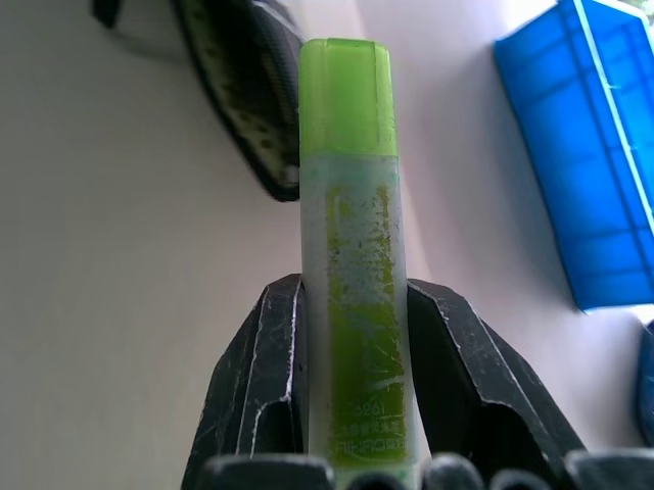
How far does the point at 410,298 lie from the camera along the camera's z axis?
0.087 m

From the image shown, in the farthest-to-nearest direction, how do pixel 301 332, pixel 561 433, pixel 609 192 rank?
pixel 609 192 > pixel 301 332 > pixel 561 433

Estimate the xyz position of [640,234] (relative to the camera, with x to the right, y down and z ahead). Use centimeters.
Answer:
(25.1, -0.8, 31.3)

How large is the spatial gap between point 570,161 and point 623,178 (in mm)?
45

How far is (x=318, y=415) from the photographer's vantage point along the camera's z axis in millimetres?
84

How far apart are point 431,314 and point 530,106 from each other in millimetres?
375

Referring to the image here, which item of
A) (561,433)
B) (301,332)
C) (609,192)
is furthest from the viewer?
(609,192)

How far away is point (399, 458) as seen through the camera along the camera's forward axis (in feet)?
0.265

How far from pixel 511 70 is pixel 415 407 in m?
0.398

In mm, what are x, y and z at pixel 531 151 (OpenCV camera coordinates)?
(202, -89, 383)

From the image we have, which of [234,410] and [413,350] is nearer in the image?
[234,410]

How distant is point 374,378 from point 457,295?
2.4cm

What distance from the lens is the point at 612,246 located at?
1.086 ft

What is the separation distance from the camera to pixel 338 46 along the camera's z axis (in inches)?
3.78

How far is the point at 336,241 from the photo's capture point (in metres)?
0.088

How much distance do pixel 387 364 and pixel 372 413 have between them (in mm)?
10

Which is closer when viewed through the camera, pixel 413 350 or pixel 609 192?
pixel 413 350

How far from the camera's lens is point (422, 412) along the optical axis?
0.080 meters

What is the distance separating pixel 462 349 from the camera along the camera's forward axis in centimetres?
6.5

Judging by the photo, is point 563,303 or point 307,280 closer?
point 307,280

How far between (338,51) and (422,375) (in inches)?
2.98

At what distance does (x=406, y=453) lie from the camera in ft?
0.266

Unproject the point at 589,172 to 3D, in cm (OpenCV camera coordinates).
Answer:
(22.9, -6.2, 34.1)
